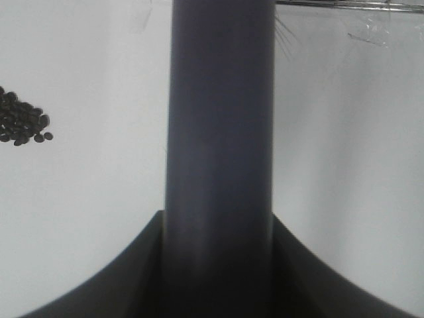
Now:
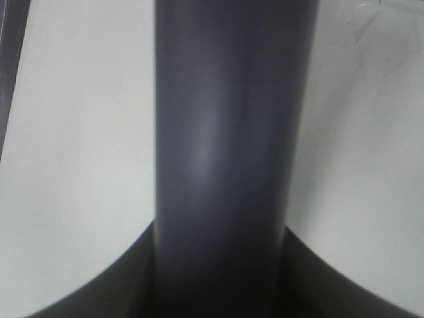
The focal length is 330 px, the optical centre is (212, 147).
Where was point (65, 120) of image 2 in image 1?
out of view
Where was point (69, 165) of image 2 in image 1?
out of view
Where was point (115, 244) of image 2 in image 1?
[13, 196]
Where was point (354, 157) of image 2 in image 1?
[152, 107]
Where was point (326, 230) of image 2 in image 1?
[148, 161]
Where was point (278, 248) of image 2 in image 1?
on the gripper
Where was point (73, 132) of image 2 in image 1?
out of view
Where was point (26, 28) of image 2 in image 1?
out of view
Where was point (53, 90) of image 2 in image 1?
out of view
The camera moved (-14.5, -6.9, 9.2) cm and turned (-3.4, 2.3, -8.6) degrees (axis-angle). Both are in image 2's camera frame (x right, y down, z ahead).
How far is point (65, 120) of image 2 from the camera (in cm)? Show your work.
Same point in image 1: out of view, so can't triangulate
Depth by eye ~ 21.7 cm
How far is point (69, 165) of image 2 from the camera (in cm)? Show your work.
Same point in image 1: out of view, so can't triangulate
Depth by eye ~ 22.4 cm
